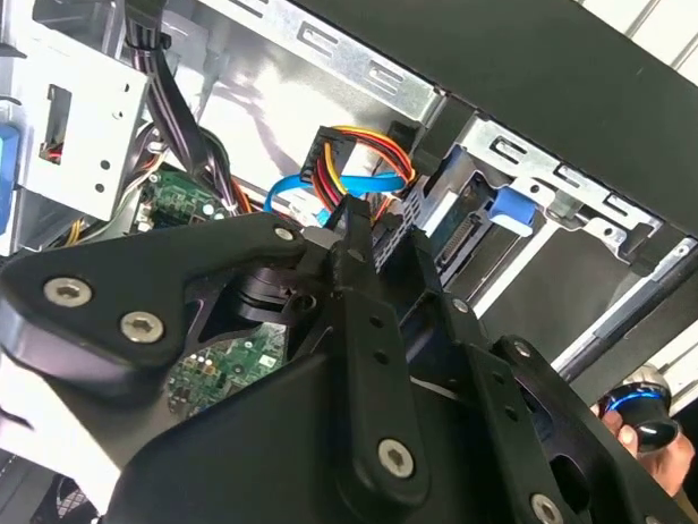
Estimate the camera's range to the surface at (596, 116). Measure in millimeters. 135
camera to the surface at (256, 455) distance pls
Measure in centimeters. 6.1
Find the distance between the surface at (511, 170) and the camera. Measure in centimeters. 15.1
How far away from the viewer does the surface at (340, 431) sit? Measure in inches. 2.6
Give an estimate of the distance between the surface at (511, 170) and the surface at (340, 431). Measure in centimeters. 11.6
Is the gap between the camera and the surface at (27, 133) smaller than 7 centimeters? nope
